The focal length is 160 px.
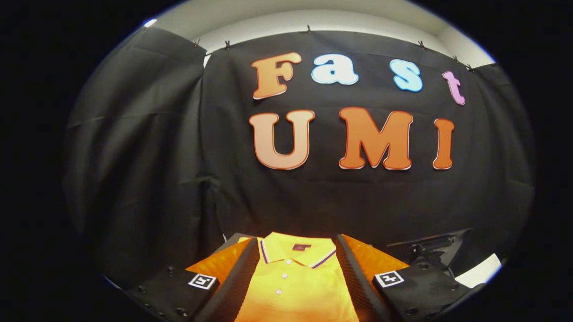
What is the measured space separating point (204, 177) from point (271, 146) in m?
0.40

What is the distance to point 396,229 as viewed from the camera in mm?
685

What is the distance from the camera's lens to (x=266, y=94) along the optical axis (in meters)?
0.77

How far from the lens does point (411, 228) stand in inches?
26.06

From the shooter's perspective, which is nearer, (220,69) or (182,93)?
(182,93)

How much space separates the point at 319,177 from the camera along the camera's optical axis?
759 mm

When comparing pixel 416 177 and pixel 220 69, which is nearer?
pixel 416 177

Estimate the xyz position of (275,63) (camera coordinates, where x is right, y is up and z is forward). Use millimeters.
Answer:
(-73, 629, 740)

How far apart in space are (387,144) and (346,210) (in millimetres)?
432

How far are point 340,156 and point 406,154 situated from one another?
35.6 cm

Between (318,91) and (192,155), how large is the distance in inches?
28.43

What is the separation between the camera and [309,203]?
0.78 metres

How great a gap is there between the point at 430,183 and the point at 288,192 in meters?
0.81

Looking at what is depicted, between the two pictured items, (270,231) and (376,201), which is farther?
(270,231)

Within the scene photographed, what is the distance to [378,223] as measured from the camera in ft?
2.32

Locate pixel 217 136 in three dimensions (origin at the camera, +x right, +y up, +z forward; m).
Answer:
(-0.373, 0.153, 0.810)

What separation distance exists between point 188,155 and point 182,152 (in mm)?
36

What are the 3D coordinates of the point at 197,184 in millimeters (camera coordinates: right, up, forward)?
(-457, -130, 732)

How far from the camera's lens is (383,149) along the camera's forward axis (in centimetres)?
67.2

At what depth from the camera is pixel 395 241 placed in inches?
27.11

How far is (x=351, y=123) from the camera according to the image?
695mm
